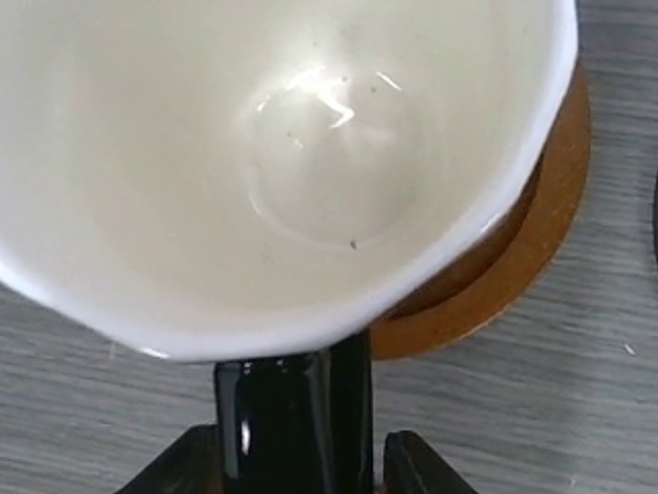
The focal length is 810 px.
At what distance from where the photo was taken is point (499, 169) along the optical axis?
0.090m

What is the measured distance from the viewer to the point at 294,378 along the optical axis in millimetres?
115

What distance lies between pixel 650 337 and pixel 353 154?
0.093 metres

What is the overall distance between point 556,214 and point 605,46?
4.5 cm

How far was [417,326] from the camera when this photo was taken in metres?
0.200

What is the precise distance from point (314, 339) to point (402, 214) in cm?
7.1

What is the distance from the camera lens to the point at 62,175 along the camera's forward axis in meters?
0.121

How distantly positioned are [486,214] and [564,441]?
5.12 inches

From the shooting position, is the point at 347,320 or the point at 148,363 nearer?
the point at 347,320

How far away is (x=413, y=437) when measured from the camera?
134 millimetres

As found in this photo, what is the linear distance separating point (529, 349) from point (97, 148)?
0.122 meters

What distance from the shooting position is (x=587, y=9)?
21.0 centimetres

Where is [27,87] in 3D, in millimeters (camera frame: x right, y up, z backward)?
(-43, 22, -116)

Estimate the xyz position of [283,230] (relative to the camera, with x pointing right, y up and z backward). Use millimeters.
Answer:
(-9, 3, -162)

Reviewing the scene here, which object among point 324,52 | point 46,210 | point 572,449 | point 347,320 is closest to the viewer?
point 347,320

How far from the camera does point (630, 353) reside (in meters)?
0.200

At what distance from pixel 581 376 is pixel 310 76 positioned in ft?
0.333

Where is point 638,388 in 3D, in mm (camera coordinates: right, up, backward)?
(77, -35, -199)

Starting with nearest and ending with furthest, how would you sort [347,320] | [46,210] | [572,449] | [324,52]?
[347,320], [46,210], [324,52], [572,449]

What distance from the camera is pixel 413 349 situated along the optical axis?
0.201m

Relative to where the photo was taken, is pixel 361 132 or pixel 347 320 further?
pixel 361 132

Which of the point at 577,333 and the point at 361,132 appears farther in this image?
the point at 577,333

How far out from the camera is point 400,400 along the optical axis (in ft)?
0.683
